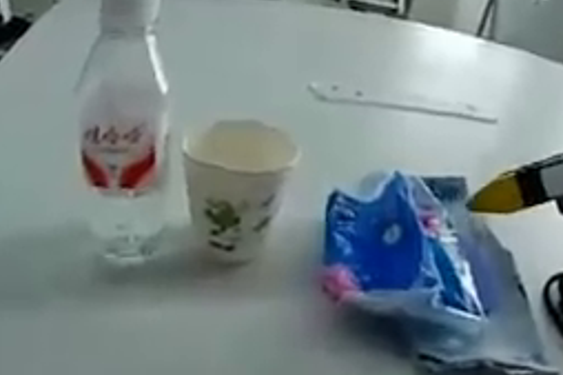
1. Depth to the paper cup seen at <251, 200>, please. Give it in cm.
27.8 cm
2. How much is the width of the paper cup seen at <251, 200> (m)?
0.056 m
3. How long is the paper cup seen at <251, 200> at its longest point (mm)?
94 mm
